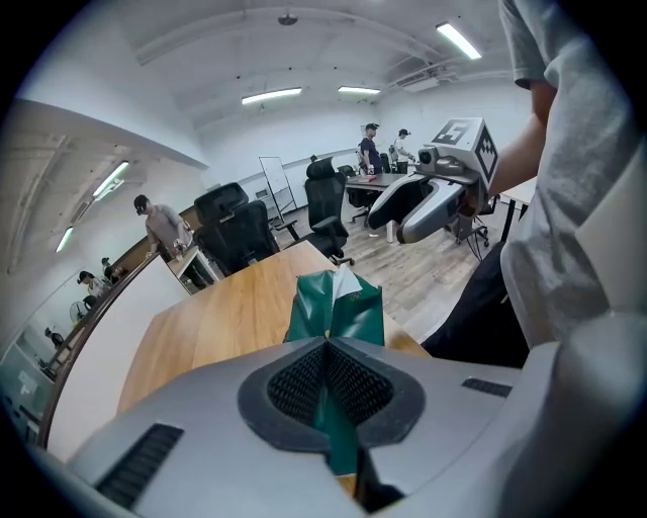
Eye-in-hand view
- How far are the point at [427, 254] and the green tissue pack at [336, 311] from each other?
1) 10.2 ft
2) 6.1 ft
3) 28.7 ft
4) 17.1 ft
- 2
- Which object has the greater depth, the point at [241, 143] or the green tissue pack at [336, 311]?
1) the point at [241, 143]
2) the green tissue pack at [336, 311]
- 1
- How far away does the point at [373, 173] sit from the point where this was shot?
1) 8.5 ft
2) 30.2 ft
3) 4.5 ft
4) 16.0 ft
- 1
